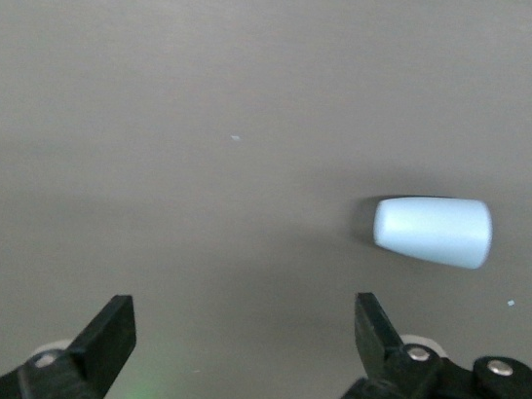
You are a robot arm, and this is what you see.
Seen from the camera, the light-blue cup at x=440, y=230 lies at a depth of 39.5 centimeters.
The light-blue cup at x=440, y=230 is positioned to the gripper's right.
